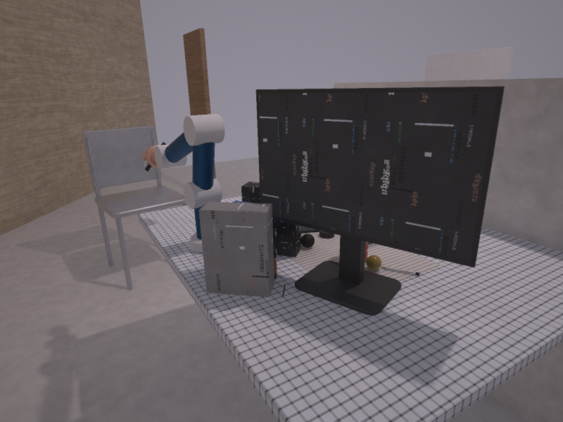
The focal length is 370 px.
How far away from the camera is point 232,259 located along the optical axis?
2.800 feet

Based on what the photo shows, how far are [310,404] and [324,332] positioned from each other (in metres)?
0.18

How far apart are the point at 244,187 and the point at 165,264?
60.93 inches

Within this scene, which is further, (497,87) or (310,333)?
(310,333)

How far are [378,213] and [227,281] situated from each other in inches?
14.88

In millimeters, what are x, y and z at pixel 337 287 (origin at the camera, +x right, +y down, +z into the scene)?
(133, 181, 886)

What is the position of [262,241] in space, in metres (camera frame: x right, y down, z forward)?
(-0.043, 0.068, 0.826)

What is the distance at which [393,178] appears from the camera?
0.76m

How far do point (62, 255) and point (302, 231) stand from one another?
6.783ft

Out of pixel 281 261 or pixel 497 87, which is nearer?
pixel 497 87

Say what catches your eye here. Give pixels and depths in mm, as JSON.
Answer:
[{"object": "box", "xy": [238, 247], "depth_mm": 841}, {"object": "ball", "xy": [374, 262], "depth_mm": 964}, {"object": "monitor", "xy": [378, 176], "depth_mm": 778}]

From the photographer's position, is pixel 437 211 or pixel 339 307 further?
pixel 339 307

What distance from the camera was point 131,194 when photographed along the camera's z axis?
2293 millimetres

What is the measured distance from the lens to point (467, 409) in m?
1.29

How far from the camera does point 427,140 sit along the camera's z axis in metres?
0.70

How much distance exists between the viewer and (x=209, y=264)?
2.849 ft

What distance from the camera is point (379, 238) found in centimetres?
81.6

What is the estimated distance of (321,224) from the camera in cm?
90.0
